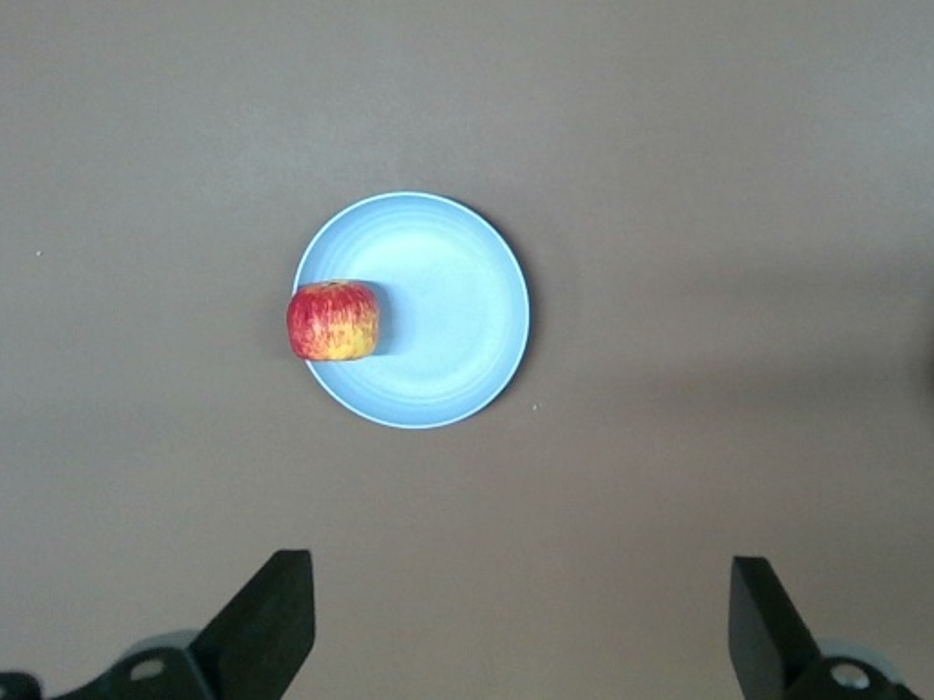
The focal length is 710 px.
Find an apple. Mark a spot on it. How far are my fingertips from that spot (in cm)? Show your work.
Where the fingertips would meet: at (523, 597), depth ≈ 16.4 cm
Apple: at (334, 323), depth ≈ 54.7 cm
Ahead = object depth - fingertip depth = 54.7 - 16.4 = 38.3 cm
Right of the fingertips ≈ -17.0 cm
Down from the fingertips ≈ -6.8 cm
Distance = √(ahead² + right² + down²) = √(38.3² + (-17.0)² + (-6.8)²) = 42.5 cm
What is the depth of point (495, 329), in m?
0.607
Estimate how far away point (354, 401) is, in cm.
61.2
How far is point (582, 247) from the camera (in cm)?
59.9
